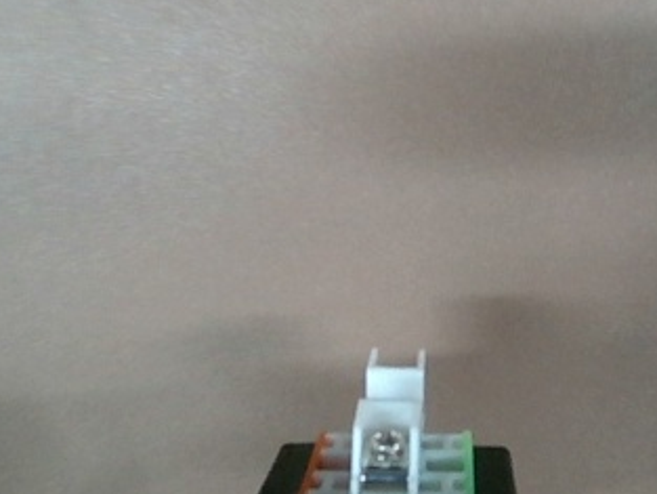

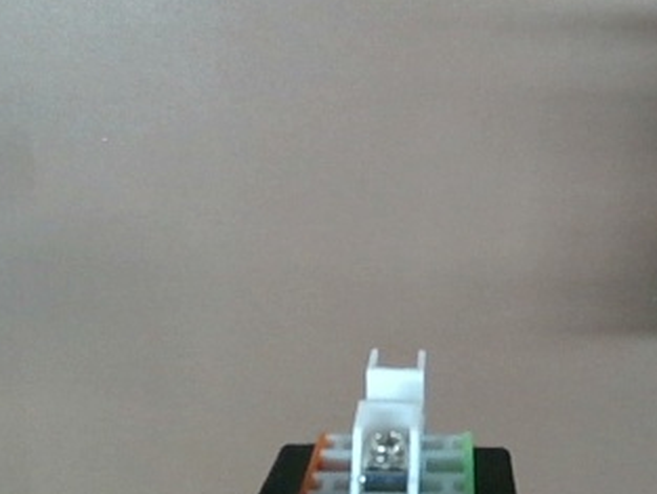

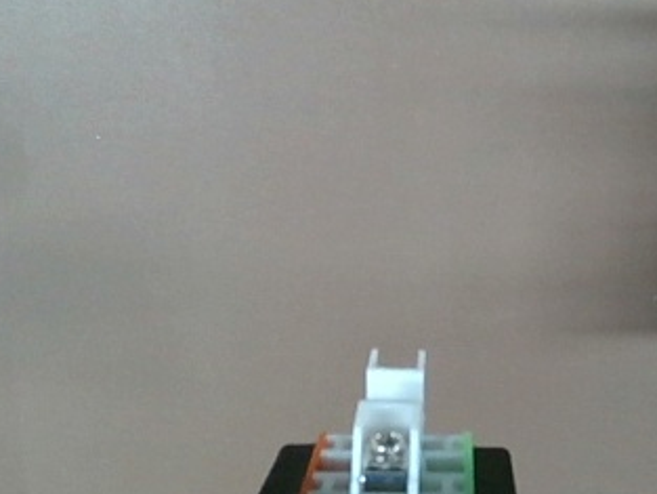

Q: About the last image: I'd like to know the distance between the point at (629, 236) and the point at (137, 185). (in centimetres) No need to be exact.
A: Around 26 cm.
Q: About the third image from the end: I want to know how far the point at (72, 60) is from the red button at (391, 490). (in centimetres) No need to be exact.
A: Around 13 cm.
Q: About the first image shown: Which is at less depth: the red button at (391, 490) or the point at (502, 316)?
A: The red button at (391, 490) is closest.
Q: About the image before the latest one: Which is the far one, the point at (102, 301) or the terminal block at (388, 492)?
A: The point at (102, 301), by depth.
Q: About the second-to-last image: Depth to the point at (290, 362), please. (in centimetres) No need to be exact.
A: About 45 cm.
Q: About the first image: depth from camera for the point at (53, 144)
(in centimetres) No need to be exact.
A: I'd estimate 21 cm.
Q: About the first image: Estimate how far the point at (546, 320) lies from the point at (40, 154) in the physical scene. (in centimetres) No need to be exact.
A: 13 cm or so.
